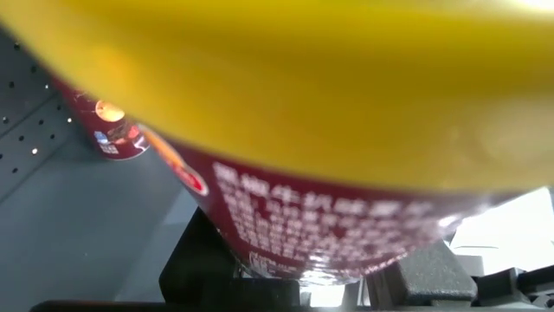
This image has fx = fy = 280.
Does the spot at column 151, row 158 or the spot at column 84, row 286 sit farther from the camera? the spot at column 151, row 158
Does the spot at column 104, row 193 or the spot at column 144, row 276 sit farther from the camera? the spot at column 104, row 193
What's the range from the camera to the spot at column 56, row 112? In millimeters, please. ~311mm
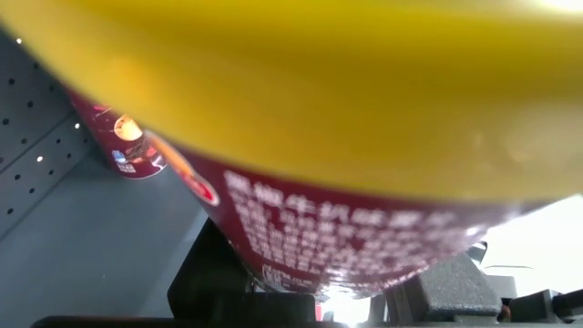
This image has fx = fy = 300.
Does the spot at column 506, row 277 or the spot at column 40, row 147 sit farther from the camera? the spot at column 506, row 277
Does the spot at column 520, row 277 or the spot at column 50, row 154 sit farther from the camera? the spot at column 520, row 277
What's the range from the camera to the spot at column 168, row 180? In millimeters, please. ~356mm
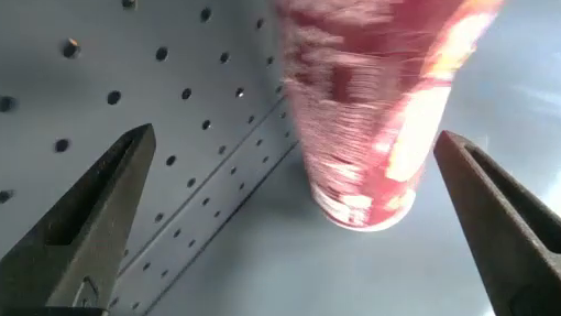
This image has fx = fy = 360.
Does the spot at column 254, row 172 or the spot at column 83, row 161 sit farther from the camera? the spot at column 254, row 172
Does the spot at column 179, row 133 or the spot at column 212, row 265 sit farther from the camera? the spot at column 212, row 265
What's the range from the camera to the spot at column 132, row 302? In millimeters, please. ~210mm
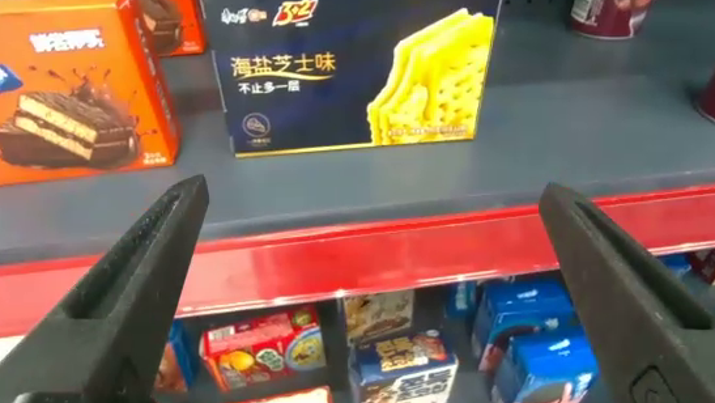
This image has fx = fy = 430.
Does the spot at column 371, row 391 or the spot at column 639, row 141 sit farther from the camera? the spot at column 371, row 391
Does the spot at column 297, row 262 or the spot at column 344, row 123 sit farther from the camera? the spot at column 344, row 123
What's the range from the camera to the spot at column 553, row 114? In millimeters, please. ~334mm
